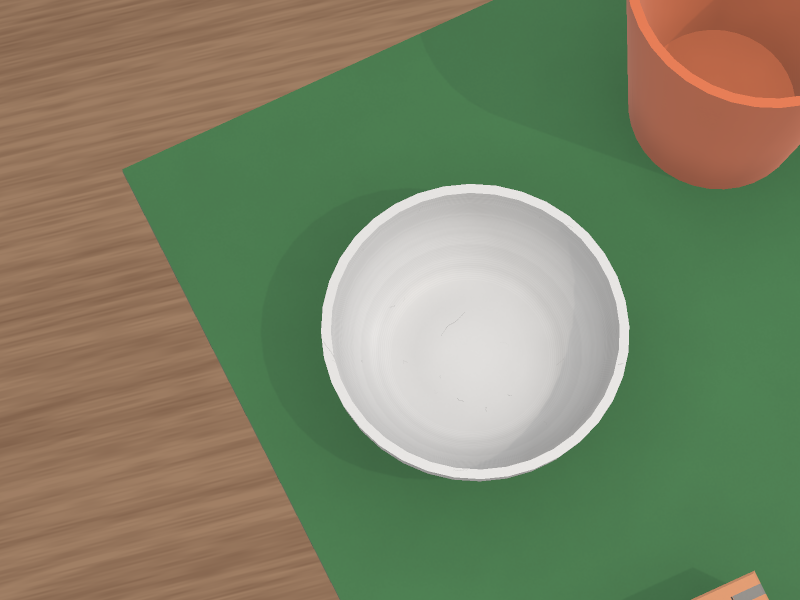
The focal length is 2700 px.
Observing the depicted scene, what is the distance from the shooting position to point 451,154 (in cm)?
87.9

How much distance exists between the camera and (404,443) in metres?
0.832

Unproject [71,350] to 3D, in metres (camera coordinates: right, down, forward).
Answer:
(-0.202, 0.031, 1.656)

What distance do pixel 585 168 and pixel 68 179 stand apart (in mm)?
855

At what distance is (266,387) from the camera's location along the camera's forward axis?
0.853 meters

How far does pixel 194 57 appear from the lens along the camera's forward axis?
1.718 metres

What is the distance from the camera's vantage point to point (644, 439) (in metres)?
0.852

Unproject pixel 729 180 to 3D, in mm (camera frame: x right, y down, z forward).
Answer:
(106, -38, 867)

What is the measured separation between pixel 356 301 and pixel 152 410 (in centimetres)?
81.5

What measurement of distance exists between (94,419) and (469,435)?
82.5 cm

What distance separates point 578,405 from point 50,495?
2.746 ft

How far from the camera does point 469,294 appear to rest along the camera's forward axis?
86.0 centimetres

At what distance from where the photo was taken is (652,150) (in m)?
0.870

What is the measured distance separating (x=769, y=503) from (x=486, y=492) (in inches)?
3.51

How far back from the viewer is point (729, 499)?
2.778ft

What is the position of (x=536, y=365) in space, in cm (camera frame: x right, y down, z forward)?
(4.3, 2.1, 85.4)

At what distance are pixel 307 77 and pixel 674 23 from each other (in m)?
0.852

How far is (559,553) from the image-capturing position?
0.840 m
